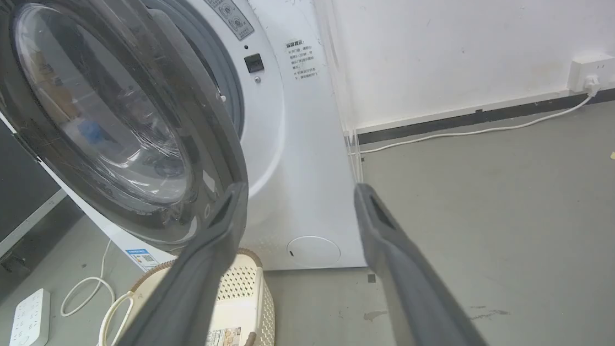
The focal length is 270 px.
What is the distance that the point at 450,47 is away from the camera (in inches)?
31.60

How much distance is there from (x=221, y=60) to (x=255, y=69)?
0.048m

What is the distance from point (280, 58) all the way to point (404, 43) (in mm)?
618

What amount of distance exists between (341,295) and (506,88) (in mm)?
800

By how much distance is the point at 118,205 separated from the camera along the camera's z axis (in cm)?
49.3

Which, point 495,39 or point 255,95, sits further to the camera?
point 495,39

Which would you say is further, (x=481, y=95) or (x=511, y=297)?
(x=481, y=95)

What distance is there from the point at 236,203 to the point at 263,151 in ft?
1.186

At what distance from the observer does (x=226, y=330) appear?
571 mm

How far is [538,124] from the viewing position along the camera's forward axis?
0.842m

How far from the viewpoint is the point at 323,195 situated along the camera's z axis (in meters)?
0.475

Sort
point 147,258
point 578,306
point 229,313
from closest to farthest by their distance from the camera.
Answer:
point 578,306 < point 229,313 < point 147,258

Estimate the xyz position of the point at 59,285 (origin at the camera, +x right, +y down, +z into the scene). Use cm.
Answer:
(-85.3, 38.9, 84.6)

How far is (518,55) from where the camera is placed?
797 millimetres

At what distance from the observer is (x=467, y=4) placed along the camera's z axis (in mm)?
737

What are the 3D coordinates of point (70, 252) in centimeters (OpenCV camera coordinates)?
(-94.3, 31.7, 99.0)

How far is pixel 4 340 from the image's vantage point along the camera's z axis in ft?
2.306

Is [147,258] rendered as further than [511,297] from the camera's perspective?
Yes

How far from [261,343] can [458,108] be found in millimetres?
886

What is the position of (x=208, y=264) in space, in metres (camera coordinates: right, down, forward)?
(-0.028, 0.025, 0.073)

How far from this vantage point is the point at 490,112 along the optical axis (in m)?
0.888

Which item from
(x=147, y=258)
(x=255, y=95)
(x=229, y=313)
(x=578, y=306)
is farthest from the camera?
(x=147, y=258)
